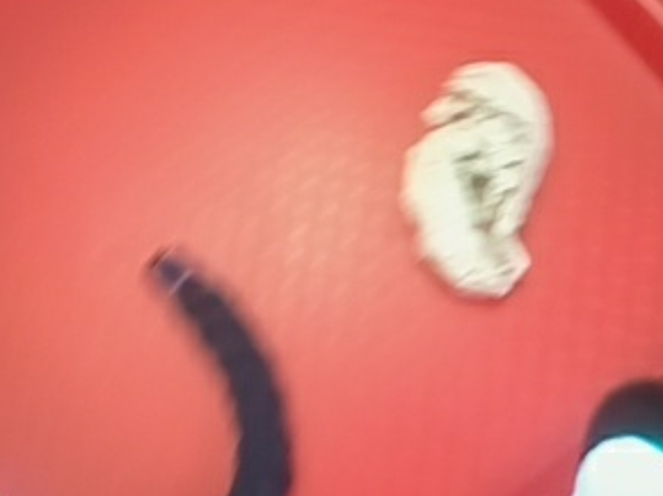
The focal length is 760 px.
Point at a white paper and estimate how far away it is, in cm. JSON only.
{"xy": [478, 179], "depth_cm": 23.9}
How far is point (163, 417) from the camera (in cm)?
23.6
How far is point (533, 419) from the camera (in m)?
0.227
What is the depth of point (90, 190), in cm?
25.8
